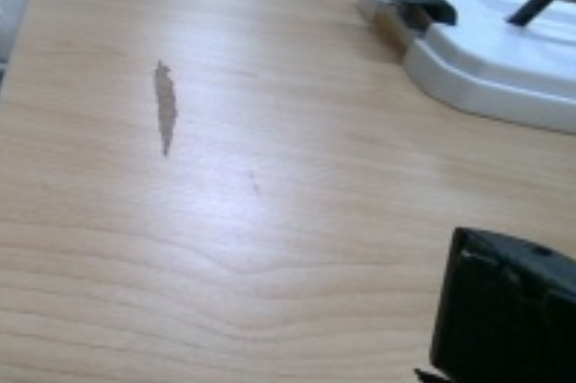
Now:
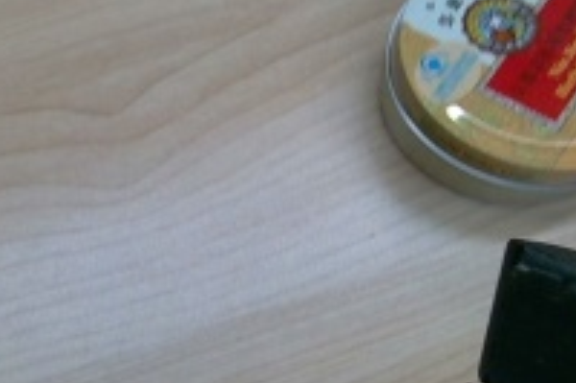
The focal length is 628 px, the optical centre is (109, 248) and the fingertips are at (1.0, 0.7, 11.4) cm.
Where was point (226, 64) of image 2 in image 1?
[349, 278]
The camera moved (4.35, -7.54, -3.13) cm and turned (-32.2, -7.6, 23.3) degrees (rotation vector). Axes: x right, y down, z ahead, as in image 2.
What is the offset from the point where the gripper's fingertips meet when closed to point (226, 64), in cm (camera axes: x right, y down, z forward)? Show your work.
Same point in image 1: (349, 278)
Lens distortion: small
Without the rotation = (349, 278) rotated by (32.2, 7.6, -23.3) degrees = (417, -266)
Disparity in y = -266 - 64 = -330 px
Pixels from centre = -266 - 248 = -514 px
Depth = (focal length * move down - pixels from centre * move ahead) / disparity = (628 * (-7.54) - (-514) * (-3.13)) / (-330) = (-4735.12 - 1608.82) / (-330) = -6343.94 / (-330) = 19.2 cm
Right of the camera = (x - centre x) * depth / focal length = (226 - 109) * 19.2 / 628 = 3.6 cm
Down from the camera = (y - centre y) * depth / focal length = (64 - 248) * 19.2 / 628 = -5.6 cm
Offset = (right, down, depth) - fingertips = (3.6, -5.6, 19.2) - (1.0, 0.7, 11.4) = (2.6, -6.3, 7.8) cm
Is that point where the fingertips would close? no
